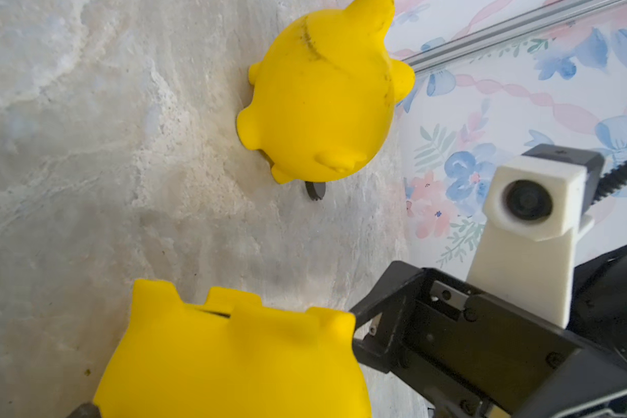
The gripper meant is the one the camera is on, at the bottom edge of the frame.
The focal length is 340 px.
Give me the range from the camera to the piggy bank at (329, 82). Report lengths in centimeters. Format: JSON Answer: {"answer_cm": 20.8}
lateral/vertical alignment correction for the piggy bank at (329, 82)
Report lengths in centimeters. Format: JSON Positive means right and up. Answer: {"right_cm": 3.7, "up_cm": 6.5}
